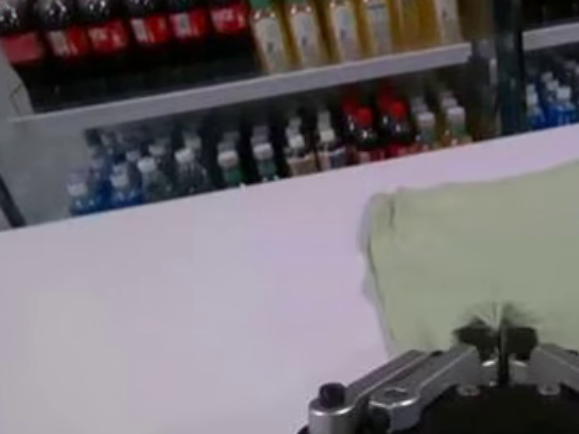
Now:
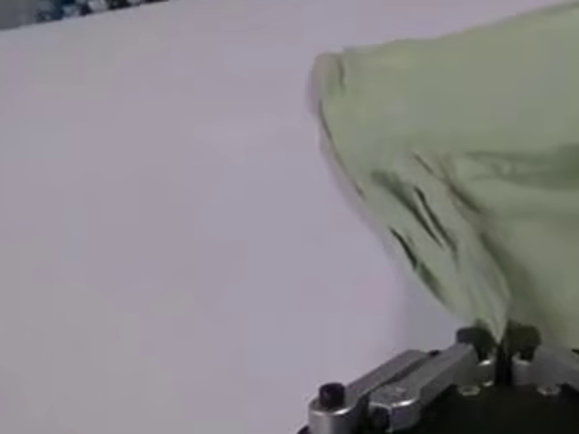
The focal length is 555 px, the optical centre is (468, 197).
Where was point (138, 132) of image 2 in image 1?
[151, 401]
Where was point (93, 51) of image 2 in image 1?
[117, 259]
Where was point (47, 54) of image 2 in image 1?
[64, 262]
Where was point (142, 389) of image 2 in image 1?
out of view
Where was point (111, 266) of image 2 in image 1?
out of view
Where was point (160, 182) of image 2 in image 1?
out of view
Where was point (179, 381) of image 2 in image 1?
out of view
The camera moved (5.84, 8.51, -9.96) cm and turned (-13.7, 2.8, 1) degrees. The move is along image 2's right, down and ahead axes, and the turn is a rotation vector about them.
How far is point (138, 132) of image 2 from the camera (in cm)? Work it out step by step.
Same point in image 1: (151, 401)
Lens distortion: small
Without the rotation = (151, 401) rotated by (13.7, -2.8, -1) degrees = (136, 269)
Parallax in y = 269 - 132 = 137 px
Pixels from centre = 269 - 197 = 72 px
Depth = (focal length × move down - pixels from centre × move ahead) / parallax = (555 × 8.51 - 72 × (-9.96)) / 137 = (4723.05 - (-717.12)) / 137 = 5440.17 / 137 = 39.7 cm
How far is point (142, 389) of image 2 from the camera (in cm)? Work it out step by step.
Same point in image 1: out of view, so can't triangulate
Estimated depth ≈ 24.2 cm
